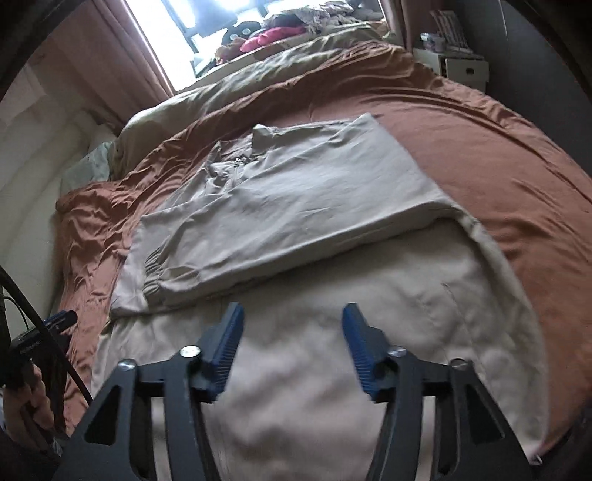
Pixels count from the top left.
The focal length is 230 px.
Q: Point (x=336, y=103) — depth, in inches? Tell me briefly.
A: From the viewpoint of this photo, point (x=336, y=103) is 20.9 in away.
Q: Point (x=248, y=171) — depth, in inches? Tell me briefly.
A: From the viewpoint of this photo, point (x=248, y=171) is 18.7 in away.
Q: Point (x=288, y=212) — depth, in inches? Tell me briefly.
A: From the viewpoint of this photo, point (x=288, y=212) is 13.3 in away.
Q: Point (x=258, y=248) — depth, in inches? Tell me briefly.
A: From the viewpoint of this photo, point (x=258, y=248) is 11.8 in away.
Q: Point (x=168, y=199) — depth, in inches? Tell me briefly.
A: From the viewpoint of this photo, point (x=168, y=199) is 22.6 in away.
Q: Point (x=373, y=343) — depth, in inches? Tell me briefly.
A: From the viewpoint of this photo, point (x=373, y=343) is 3.2 in away.
